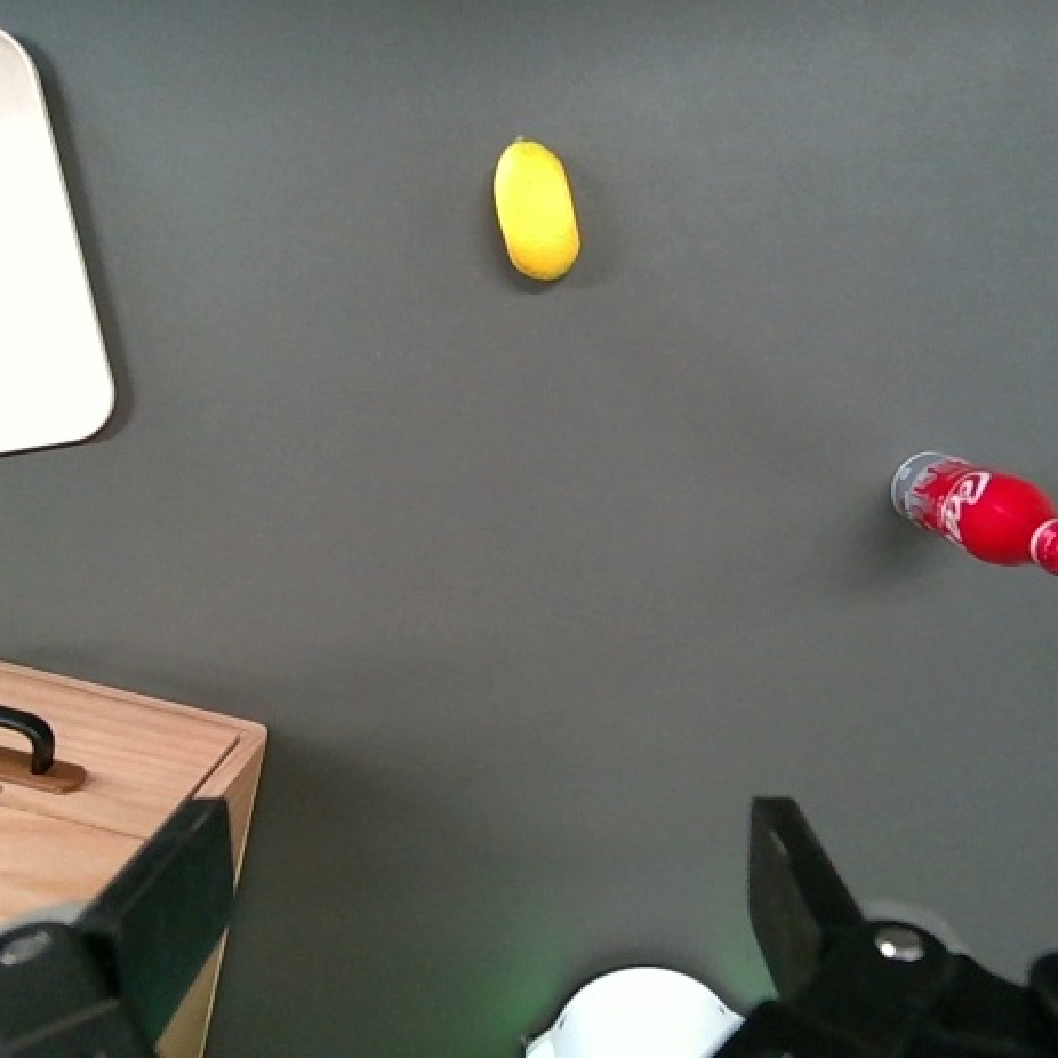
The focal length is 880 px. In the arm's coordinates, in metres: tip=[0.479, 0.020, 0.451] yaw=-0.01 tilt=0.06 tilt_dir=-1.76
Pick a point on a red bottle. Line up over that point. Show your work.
Red bottle: pixel (995, 515)
Where the gripper would land: (531, 467)
Offset right in the image: about 0.253 m
Offset up in the image: about -0.012 m
Image right, in the arm's axes = (cos(yaw), sin(yaw)) = (cos(-0.01), sin(-0.01)) = (1.000, -0.010)
Image up, in the arm's axes = (-sin(yaw), cos(yaw)) = (0.010, 1.000)
Move = offset right * image right + offset up * image up = 0.253 * (1.000, -0.010) + (-0.012) * (0.010, 1.000) = (0.253, -0.015) m
Goal = tip + move = (0.479, 0.020) + (0.253, -0.015) = (0.732, 0.005) m
Length of the move = sqrt(0.253^2 + (-0.015)^2) = 0.253 m
Lined up already (within 0.02 m)? 0.253 >= 0.02, so no
